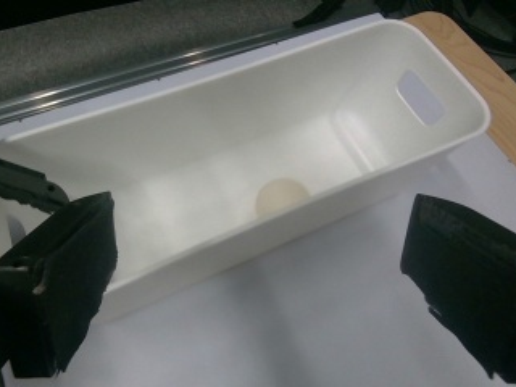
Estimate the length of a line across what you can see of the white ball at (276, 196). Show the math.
Real size ~ 4.0 cm
Opposite edges: (256, 203), (303, 187)
Size in the image = sqrt((303 - 256)**2 + (203 - 187)**2) = 50 px
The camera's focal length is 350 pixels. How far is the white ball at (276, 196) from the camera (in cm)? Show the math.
Depth = focal length * real size / size in the image = 350 * 4.0 / 50 = 28.0 cm
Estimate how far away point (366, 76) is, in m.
0.268
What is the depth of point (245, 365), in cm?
22.7
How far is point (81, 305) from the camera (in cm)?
7.4
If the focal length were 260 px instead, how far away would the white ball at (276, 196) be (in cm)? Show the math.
Depth = focal length * real size / size in the image = 260 * 4.0 / 50 = 20.8 cm
